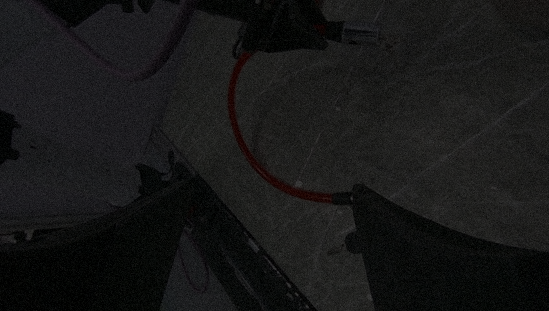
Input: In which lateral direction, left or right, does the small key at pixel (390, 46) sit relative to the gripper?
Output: Right.
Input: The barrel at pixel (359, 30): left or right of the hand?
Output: Right.
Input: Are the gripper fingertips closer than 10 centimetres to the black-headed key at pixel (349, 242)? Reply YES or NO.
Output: NO.
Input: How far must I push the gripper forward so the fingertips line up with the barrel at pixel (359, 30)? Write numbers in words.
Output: Twenty-one centimetres.
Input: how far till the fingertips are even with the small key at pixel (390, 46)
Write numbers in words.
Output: Twenty-four centimetres.
